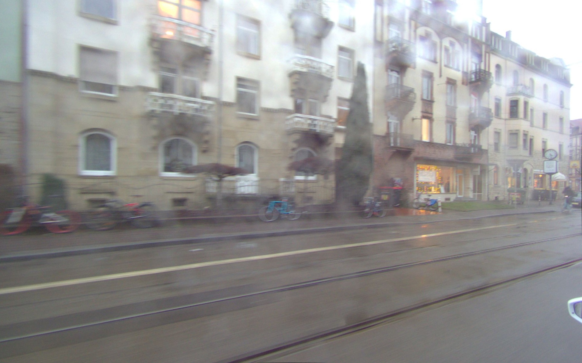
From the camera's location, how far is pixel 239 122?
56.8 ft

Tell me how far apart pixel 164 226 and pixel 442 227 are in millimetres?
9595

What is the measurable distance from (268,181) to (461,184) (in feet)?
71.0

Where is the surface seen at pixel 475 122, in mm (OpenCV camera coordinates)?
(18281, -5899, 29904)

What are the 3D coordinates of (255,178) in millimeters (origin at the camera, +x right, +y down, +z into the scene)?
(-1862, -267, 14639)

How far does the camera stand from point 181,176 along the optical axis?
15277 millimetres

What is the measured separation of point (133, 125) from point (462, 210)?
1848 cm

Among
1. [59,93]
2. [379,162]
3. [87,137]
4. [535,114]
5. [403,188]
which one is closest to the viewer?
[59,93]

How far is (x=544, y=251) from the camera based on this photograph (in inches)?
276

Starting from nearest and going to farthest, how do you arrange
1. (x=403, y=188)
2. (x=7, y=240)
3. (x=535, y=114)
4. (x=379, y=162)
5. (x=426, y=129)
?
1. (x=7, y=240)
2. (x=403, y=188)
3. (x=379, y=162)
4. (x=426, y=129)
5. (x=535, y=114)

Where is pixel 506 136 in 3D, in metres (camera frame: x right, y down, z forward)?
(23.24, -4.94, 32.47)

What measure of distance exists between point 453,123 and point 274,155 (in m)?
19.2

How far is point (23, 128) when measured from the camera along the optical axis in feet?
40.6

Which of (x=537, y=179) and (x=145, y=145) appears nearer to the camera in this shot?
(x=145, y=145)

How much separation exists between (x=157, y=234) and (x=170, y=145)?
13644mm

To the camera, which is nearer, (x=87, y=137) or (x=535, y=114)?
(x=87, y=137)

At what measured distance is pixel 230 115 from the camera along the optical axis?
1700cm

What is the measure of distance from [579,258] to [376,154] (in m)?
16.9

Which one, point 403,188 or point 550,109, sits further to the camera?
point 550,109

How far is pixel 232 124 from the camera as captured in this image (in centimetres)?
1706

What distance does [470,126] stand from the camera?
30.6 m

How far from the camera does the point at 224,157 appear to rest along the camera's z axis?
16.9 m

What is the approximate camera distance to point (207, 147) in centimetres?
1600
